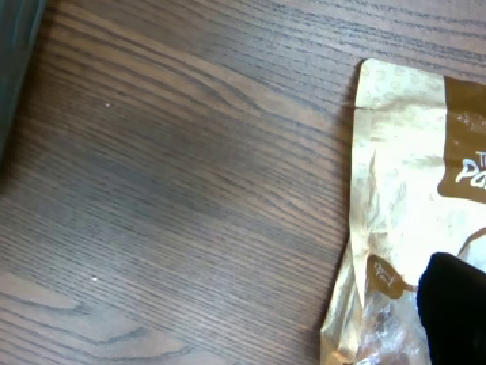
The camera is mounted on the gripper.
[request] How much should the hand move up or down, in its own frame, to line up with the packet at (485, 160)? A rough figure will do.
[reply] Go 5cm down.
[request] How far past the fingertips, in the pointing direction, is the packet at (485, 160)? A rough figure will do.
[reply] Still 12cm.
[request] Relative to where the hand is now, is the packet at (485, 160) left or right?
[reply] Right!
